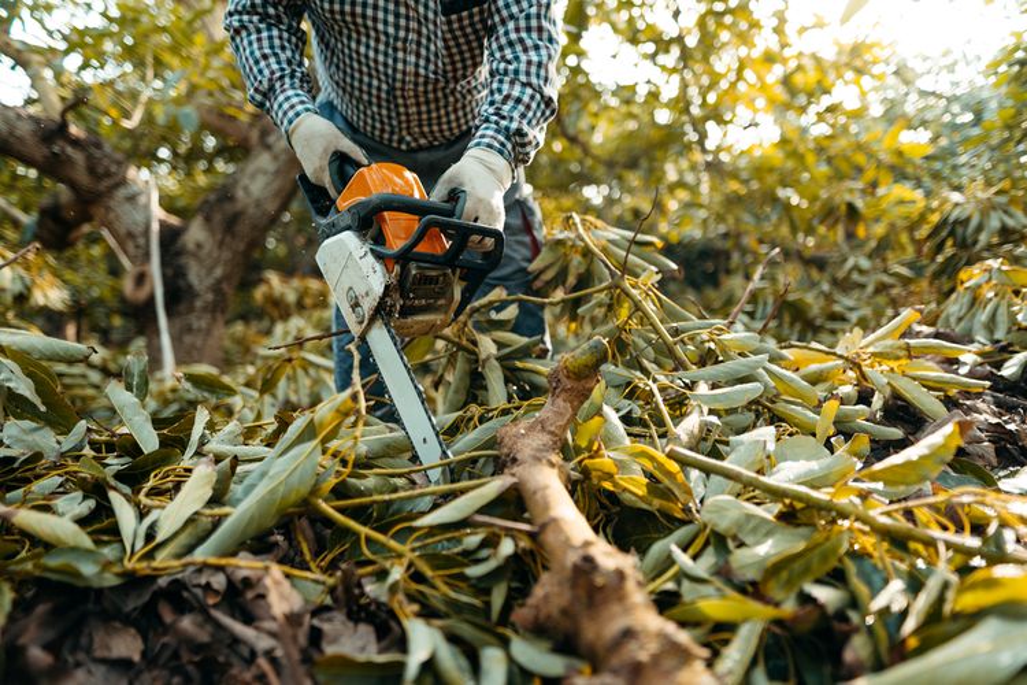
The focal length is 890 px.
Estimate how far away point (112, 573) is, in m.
0.946
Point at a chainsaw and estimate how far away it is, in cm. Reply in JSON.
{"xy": [397, 273], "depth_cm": 127.0}
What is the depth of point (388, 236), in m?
1.302
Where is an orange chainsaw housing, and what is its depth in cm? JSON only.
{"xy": [392, 219], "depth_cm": 131.0}
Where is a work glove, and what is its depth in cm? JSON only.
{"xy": [478, 189], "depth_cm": 140.9}
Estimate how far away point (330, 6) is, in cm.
171.0
